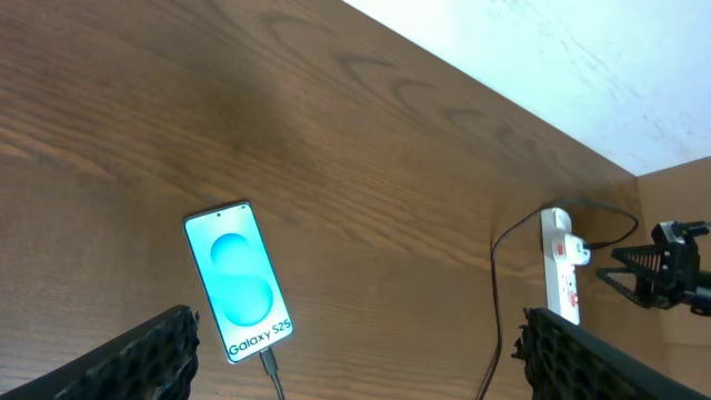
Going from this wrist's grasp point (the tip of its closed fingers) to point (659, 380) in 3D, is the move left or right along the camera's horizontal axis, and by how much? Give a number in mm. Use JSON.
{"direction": "right", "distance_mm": 56}

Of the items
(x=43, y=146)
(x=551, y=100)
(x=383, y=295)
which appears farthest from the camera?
(x=551, y=100)

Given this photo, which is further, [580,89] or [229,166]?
[580,89]

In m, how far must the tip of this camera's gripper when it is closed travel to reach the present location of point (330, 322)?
0.33

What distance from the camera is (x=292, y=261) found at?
15.68 inches

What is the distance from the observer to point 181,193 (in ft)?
1.17

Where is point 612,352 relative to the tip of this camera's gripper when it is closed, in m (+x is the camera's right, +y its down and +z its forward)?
(0.054, -0.002, -0.020)

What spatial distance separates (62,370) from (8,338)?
12.08 inches

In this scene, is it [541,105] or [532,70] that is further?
[541,105]

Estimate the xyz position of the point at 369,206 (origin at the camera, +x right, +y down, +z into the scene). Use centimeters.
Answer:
(1.4, 0.7, 47.1)

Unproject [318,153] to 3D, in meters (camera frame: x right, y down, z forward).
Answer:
(-0.050, -0.058, 0.449)

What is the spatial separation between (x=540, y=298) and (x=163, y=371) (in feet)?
2.14

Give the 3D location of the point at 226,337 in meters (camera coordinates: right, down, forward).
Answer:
(-0.125, 0.129, 0.339)

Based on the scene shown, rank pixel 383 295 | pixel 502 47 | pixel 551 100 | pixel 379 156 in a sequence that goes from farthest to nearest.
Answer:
pixel 551 100 > pixel 502 47 > pixel 379 156 > pixel 383 295

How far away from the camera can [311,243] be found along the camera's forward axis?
416mm

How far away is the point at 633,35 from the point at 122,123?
27.46 inches

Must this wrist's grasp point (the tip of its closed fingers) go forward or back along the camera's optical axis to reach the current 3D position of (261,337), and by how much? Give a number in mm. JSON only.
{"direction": "forward", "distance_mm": 260}

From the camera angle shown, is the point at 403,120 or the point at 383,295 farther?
the point at 403,120

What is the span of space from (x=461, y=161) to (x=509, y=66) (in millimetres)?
201

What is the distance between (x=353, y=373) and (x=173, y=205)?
26.4 centimetres

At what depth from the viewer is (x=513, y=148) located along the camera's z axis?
0.68 meters

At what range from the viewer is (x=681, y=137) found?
2.542 ft

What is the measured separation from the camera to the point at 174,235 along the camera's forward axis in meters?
0.34

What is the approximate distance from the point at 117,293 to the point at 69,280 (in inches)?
1.43

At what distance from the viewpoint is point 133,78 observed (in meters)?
0.36

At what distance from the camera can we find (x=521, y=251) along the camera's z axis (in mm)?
616

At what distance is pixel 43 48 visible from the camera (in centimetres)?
32.3
